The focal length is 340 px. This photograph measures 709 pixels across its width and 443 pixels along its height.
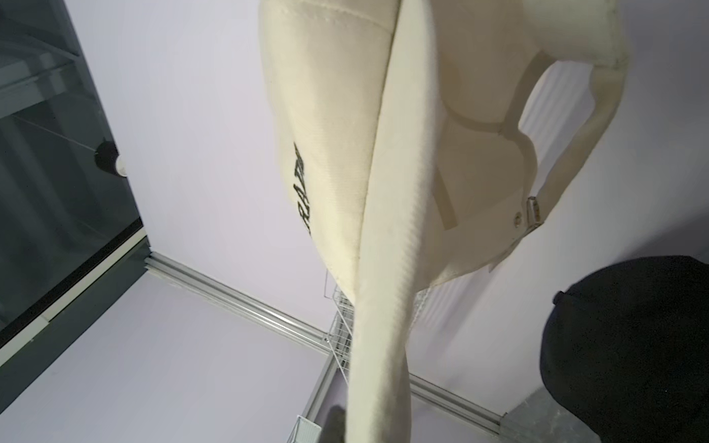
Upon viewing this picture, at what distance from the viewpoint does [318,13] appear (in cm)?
10.0

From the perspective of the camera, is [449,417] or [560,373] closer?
[560,373]

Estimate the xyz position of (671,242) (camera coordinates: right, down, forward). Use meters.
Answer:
(0.359, 0.023, 0.393)

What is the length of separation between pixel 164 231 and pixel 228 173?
13.65 inches

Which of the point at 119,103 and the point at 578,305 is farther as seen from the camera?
the point at 119,103

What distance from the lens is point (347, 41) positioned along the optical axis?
9.9 centimetres

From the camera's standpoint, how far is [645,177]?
0.374 m

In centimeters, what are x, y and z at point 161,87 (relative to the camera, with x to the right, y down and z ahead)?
(-32.4, -20.8, 56.9)

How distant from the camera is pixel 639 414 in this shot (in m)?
0.293

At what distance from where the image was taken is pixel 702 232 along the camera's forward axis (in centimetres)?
37.4

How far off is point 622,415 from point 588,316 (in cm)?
8.3

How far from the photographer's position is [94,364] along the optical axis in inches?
28.76

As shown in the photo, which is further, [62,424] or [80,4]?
[62,424]

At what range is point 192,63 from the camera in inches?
20.27

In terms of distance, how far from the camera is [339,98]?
0.102 m

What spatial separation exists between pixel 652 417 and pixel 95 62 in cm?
88.4

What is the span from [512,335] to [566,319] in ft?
0.846
